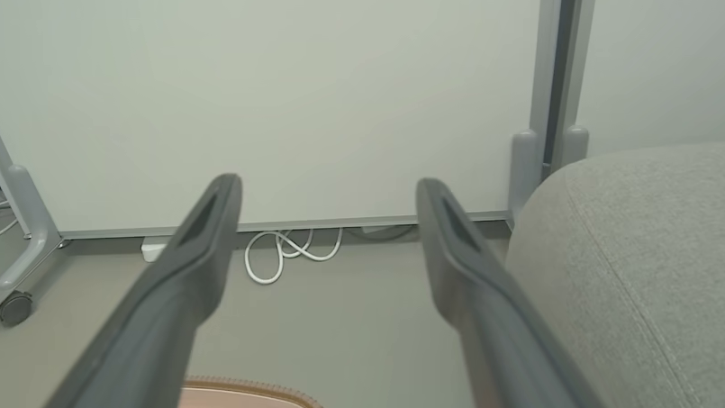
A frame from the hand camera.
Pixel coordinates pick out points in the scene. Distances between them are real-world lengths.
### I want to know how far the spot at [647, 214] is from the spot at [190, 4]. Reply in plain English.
About 0.657m, straight-line.

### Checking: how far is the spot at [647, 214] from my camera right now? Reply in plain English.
It's about 0.361m away.

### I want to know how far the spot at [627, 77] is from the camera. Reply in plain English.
Roughly 0.702m.

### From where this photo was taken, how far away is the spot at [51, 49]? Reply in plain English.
Looks like 0.694m.

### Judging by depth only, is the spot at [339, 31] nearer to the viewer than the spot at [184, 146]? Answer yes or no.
yes

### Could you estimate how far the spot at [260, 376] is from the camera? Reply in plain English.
Its depth is about 0.686m.

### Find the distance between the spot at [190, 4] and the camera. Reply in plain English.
Depth: 0.651m.

